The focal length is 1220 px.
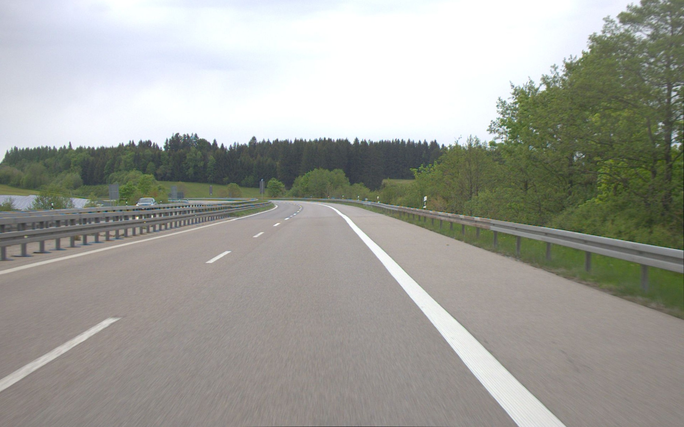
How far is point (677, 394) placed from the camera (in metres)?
9.50

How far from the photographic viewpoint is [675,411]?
8723 mm

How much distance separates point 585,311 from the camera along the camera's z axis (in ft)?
52.9

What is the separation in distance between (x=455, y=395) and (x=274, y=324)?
5291 millimetres

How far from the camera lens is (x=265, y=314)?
608 inches

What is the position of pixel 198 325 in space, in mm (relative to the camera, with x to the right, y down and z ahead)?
(-1657, 1358, 14344)

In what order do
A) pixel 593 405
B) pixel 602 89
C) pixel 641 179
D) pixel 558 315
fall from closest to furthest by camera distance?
pixel 593 405 → pixel 558 315 → pixel 602 89 → pixel 641 179

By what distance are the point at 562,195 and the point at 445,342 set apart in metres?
44.4

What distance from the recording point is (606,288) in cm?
2043

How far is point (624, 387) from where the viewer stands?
9.79 metres

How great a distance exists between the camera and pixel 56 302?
675 inches

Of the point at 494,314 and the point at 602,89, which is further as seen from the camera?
the point at 602,89

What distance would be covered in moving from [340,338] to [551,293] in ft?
23.3

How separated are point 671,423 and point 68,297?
11.5m

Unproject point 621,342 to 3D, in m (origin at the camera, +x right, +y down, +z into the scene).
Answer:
(3.00, 1.40, 12.96)

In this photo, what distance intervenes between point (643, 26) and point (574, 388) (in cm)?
3265

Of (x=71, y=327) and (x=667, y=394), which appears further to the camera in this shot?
(x=71, y=327)

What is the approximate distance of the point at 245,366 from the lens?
10.9 meters

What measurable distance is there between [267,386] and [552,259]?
18059mm

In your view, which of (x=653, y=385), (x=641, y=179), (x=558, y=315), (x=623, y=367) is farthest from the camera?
(x=641, y=179)

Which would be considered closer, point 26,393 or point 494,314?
point 26,393

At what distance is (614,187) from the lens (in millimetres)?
48723

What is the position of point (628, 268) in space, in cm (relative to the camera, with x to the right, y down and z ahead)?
(550, 111, 2318)
